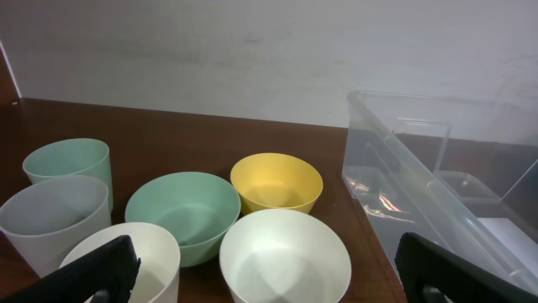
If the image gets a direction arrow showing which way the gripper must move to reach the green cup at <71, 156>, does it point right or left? left
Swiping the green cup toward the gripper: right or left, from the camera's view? right
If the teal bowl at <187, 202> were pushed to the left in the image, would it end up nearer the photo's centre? no
